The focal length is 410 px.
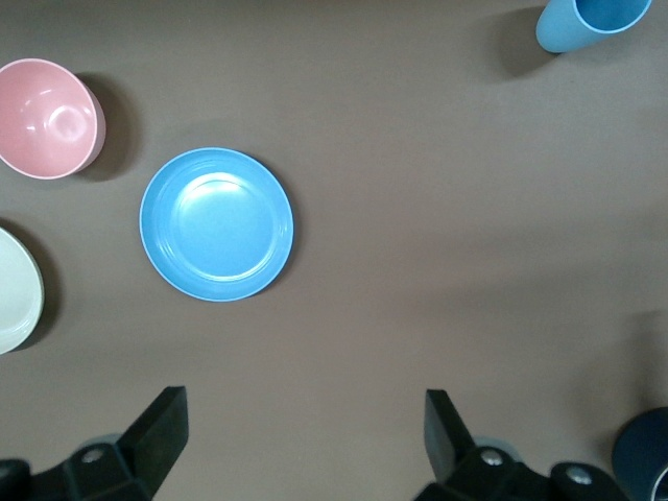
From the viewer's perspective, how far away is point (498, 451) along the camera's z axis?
0.105 meters

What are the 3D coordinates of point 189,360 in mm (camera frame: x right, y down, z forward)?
(-210, 154, 573)

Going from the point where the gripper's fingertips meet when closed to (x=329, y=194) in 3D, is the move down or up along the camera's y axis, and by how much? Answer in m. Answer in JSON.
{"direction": "up", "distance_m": 0.135}

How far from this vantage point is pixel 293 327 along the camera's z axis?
561 mm

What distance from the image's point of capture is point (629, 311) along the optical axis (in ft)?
1.793

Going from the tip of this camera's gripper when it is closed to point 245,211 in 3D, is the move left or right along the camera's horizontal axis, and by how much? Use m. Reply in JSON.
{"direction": "left", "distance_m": 0.108}

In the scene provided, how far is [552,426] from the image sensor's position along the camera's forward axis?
57.8 centimetres

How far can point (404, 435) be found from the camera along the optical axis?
0.585 meters

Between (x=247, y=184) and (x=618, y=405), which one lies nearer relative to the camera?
(x=247, y=184)

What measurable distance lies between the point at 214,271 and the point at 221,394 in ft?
0.597

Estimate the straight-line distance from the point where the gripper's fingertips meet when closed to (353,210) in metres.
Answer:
0.387

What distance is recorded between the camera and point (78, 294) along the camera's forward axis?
56.0 centimetres

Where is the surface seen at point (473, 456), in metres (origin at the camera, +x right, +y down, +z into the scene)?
(0.036, 0.054, 0.106)

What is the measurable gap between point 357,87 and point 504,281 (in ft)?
1.050

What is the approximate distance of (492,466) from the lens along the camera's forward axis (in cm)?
10.0

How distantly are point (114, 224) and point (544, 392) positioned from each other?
0.642 m

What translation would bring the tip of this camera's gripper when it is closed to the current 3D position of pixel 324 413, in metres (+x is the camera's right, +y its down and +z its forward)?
(-0.007, 0.174, 0.418)

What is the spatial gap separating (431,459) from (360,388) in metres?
0.453

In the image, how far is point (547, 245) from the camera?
1.751ft

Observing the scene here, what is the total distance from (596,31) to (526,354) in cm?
39.7

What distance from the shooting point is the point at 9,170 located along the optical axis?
0.533m

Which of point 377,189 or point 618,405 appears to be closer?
point 377,189

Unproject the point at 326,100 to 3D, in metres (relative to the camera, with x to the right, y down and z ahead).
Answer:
(-0.013, -0.191, 0.509)

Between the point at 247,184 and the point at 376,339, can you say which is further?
the point at 376,339

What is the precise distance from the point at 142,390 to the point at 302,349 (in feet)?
0.799
